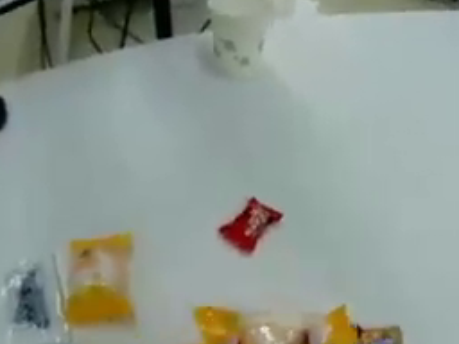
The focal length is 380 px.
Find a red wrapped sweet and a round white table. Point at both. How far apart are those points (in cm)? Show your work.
Red wrapped sweet: at (250, 223), depth ≈ 28.4 cm
Round white table: at (450, 174), depth ≈ 35.5 cm
Difference in the image plane ≈ 19.8 cm
Depth difference = 35.5 - 28.4 = 7.1 cm
Total distance = √(difference in the image plane² + depth difference²) = √(19.8² + 7.1²) = 21.0 cm
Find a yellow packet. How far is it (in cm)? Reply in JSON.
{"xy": [101, 276], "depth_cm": 22.9}
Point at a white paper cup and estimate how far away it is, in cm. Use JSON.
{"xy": [235, 31], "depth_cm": 38.8}
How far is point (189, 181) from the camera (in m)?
0.320
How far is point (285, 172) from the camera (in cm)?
33.6
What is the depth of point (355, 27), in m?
0.559
